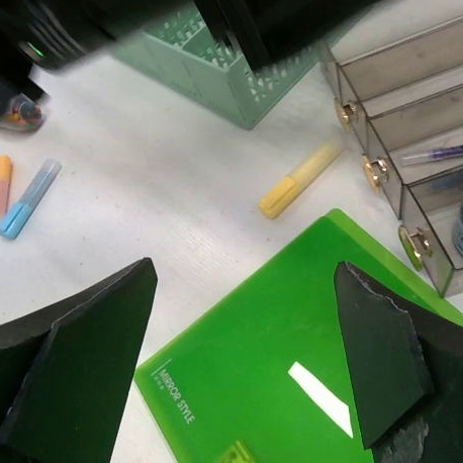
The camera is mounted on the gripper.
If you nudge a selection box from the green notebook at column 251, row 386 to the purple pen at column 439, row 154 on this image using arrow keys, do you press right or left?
Right.

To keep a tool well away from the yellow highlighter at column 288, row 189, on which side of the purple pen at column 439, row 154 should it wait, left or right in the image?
Right.

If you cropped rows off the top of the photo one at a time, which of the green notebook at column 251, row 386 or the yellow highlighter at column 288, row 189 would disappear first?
The yellow highlighter.

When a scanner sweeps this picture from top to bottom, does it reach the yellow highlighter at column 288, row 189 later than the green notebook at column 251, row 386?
No.

